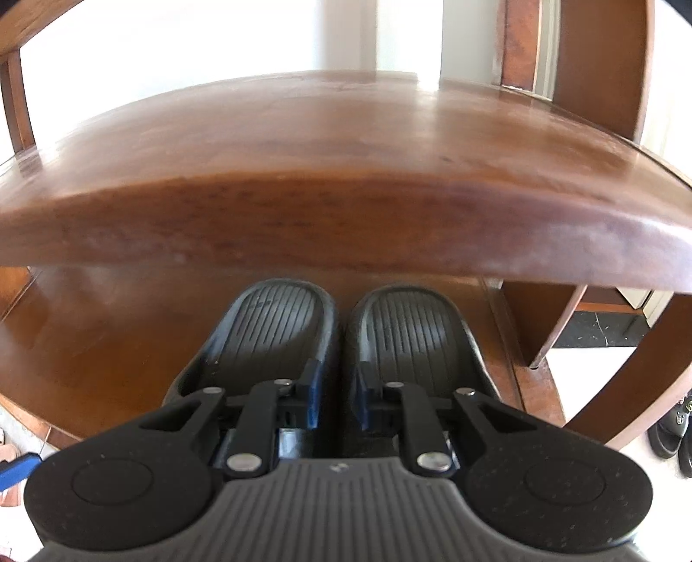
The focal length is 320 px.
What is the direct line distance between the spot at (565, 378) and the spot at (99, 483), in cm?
71.4

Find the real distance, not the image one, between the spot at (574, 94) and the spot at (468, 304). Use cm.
21.7

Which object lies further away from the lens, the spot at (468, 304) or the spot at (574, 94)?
spot at (468, 304)

